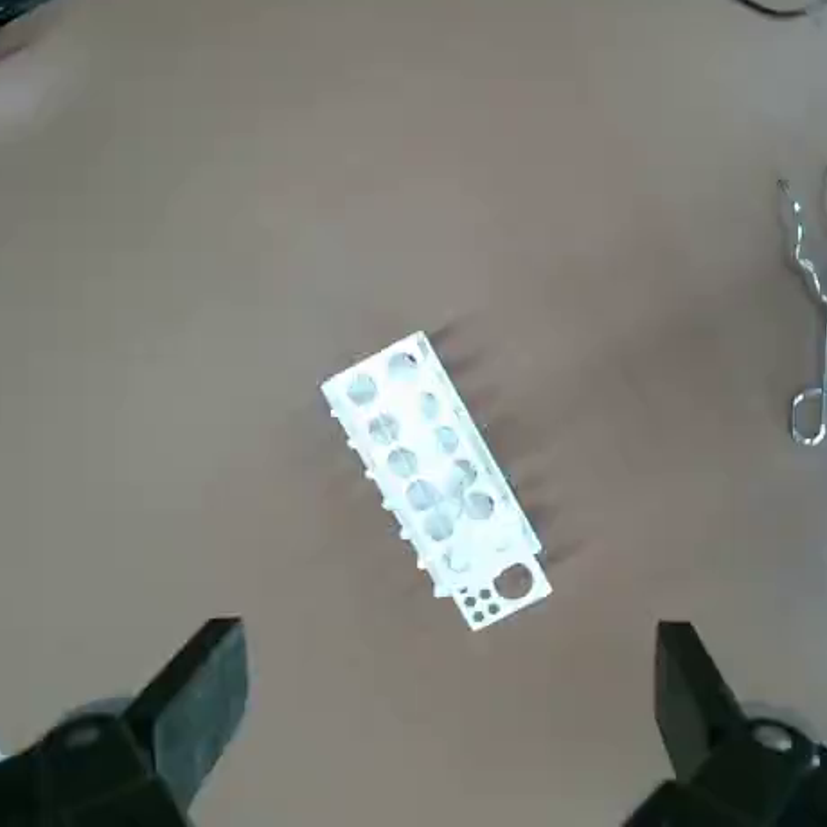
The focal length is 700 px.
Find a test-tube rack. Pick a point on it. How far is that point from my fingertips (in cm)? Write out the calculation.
Where the fingertips would meet: at (455, 631), depth ~ 15.6 cm
Test-tube rack: at (435, 482), depth ~ 52.2 cm
Forward = object depth - fingertip depth = 52.2 - 15.6 = 36.6 cm
Right of the fingertips ~ -3.4 cm
Down from the fingertips ~ 0.7 cm
Distance = sqrt(forward**2 + right**2 + down**2) = sqrt(36.6**2 + (-3.4)**2 + 0.7**2) = 36.8 cm
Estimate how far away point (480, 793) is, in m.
0.665
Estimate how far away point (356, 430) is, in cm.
51.4
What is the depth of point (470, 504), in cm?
52.3
